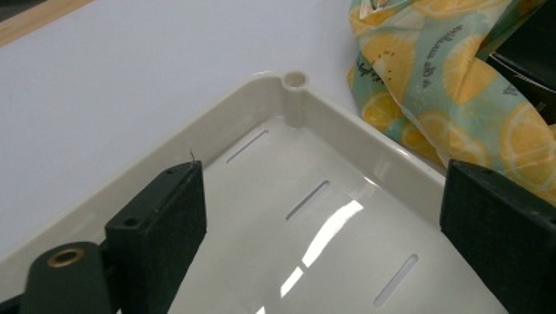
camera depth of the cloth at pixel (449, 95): 146 millimetres
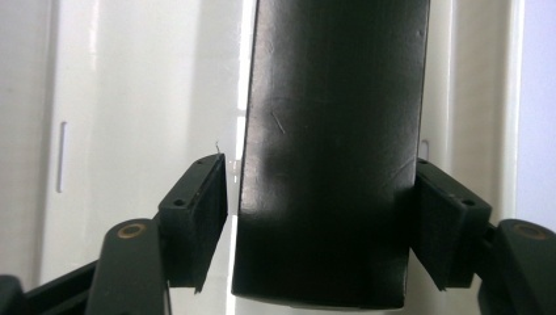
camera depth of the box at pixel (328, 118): 73 millimetres
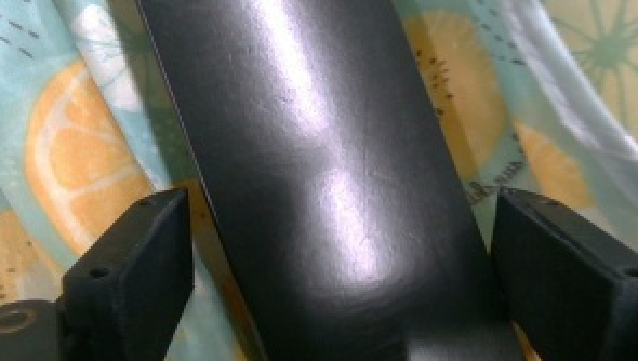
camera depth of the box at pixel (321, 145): 85 millimetres
